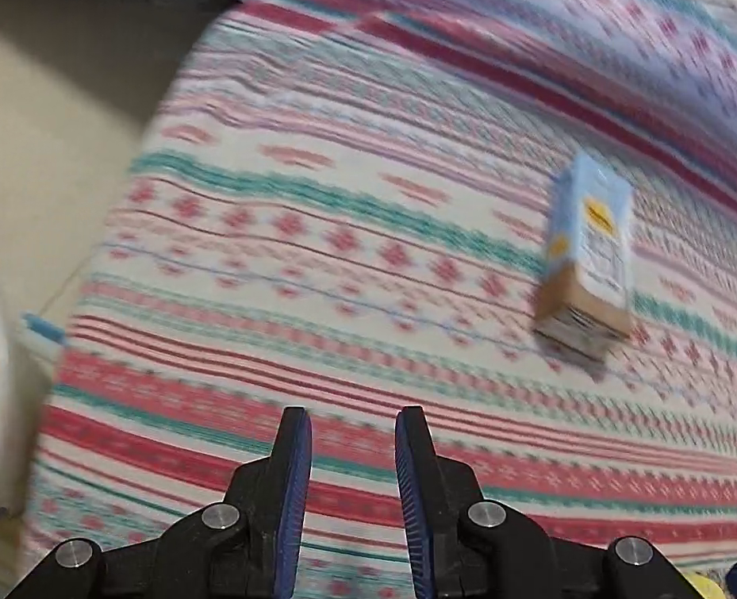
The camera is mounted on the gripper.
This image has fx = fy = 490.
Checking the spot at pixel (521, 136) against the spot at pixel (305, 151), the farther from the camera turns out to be the spot at pixel (521, 136).
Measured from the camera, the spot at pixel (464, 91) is 33.1 centimetres away.
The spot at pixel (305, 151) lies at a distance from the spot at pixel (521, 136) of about 16.1 centimetres.
